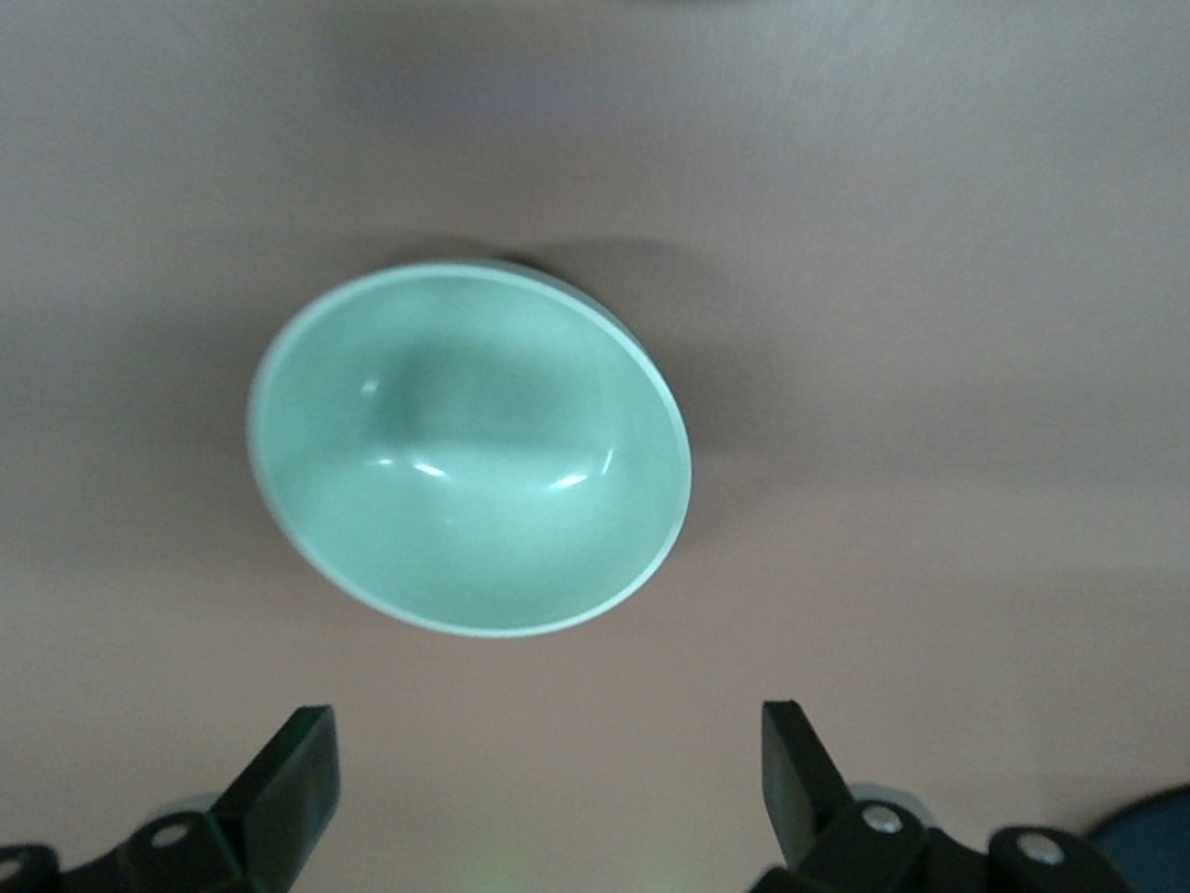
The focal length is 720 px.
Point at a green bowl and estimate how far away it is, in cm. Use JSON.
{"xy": [469, 445], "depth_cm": 28.2}
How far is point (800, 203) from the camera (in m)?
0.236
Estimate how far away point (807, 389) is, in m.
0.270
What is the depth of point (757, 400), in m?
0.274
